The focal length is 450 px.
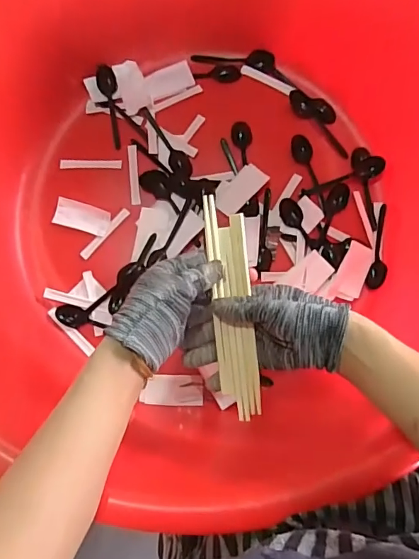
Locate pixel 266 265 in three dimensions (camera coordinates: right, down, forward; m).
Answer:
(0.078, -0.019, 0.613)

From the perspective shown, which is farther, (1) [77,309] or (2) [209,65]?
(2) [209,65]

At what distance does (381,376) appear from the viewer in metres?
0.364

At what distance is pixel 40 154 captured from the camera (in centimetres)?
64.5

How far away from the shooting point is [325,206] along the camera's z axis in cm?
62.8

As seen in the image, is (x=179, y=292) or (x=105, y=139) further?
(x=105, y=139)

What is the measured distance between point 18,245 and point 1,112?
17.6cm

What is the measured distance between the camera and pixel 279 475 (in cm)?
49.8

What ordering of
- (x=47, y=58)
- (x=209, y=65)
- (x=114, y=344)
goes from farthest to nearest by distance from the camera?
(x=209, y=65) → (x=47, y=58) → (x=114, y=344)

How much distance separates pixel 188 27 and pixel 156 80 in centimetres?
8.7

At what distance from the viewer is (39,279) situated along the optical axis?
0.619 m

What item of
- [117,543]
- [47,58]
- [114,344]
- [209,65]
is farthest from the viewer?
[209,65]

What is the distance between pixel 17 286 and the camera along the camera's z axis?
0.634 metres

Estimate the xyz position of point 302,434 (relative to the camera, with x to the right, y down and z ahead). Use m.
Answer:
(0.113, 0.188, 0.543)

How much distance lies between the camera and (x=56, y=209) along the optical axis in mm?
639

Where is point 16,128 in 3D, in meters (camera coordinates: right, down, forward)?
(-0.265, -0.207, 0.612)

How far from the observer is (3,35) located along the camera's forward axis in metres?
0.553

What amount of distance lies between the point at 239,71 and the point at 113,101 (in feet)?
0.640

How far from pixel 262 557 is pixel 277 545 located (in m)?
0.018

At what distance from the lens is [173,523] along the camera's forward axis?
1.240ft

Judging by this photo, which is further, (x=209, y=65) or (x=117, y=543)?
(x=209, y=65)

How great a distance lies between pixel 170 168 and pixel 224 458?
0.397m

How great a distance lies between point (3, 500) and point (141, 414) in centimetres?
26.2
